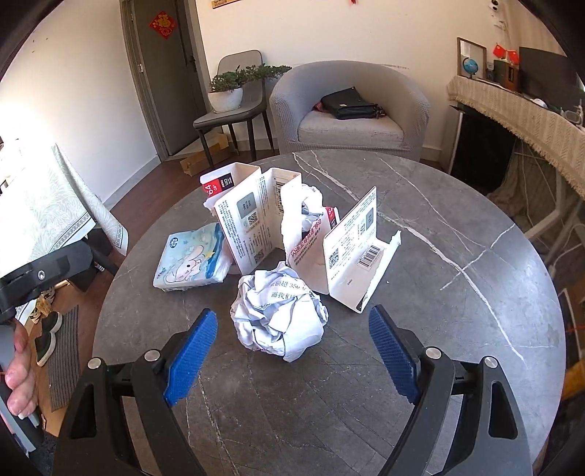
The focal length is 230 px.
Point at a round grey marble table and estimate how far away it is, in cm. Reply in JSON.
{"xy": [421, 234], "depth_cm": 18.7}
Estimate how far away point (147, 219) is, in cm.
122.8
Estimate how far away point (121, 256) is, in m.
1.012
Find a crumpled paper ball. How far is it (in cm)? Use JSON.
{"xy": [280, 311], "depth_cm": 11.6}
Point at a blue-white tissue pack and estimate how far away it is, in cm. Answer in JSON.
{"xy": [192, 257], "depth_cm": 17.0}
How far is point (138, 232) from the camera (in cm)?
114.6
